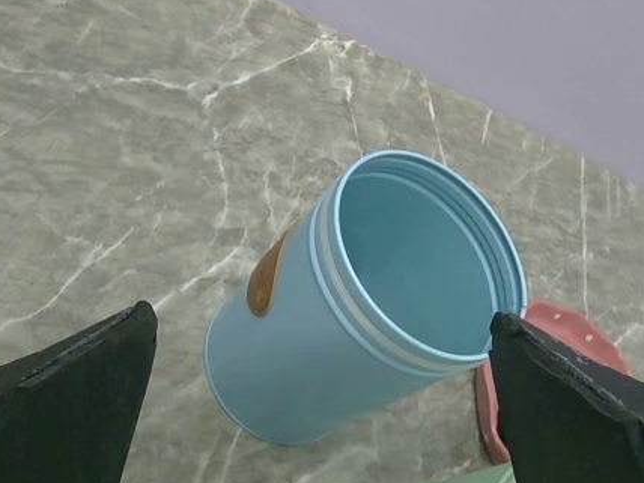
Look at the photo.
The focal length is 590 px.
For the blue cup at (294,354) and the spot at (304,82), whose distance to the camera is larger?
the spot at (304,82)
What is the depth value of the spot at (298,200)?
446 mm
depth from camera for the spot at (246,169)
434 mm
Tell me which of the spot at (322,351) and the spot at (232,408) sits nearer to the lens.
the spot at (322,351)
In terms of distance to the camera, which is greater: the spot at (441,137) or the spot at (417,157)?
the spot at (441,137)
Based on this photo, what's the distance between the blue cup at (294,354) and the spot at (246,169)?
197 mm
